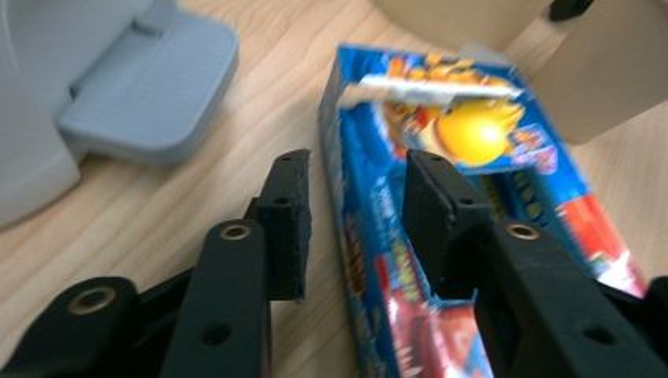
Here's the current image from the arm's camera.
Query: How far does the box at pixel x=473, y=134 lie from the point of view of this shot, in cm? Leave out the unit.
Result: 14.0
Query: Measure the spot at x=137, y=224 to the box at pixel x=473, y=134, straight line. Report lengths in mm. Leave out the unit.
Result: 133
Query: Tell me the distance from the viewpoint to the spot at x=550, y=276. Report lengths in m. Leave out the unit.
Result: 0.060
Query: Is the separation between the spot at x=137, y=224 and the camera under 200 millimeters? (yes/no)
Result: yes
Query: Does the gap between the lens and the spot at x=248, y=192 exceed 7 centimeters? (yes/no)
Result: yes
